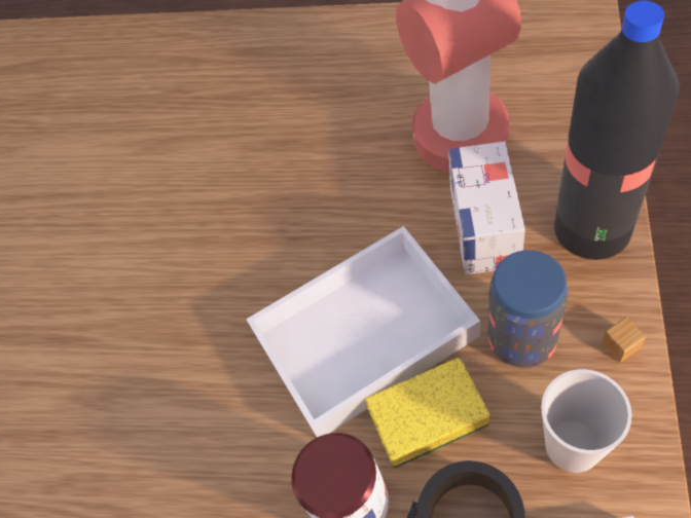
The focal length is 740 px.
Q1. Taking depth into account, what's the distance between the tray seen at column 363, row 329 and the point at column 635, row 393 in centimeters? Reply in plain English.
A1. ~29.3 centimeters

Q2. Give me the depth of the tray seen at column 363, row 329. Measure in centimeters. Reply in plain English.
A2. Depth: 81.7 centimeters.

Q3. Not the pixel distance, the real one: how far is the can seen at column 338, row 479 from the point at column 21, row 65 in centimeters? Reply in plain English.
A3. The distance is about 85.0 centimeters.

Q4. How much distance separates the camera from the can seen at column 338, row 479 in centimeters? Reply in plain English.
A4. Maybe 62.8 centimeters.

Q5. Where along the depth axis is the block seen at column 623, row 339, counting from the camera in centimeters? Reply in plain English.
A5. The camera is 73.7 centimeters from the block seen at column 623, row 339.

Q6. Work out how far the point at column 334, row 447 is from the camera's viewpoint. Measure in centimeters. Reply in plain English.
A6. Somewhere near 64.3 centimeters.

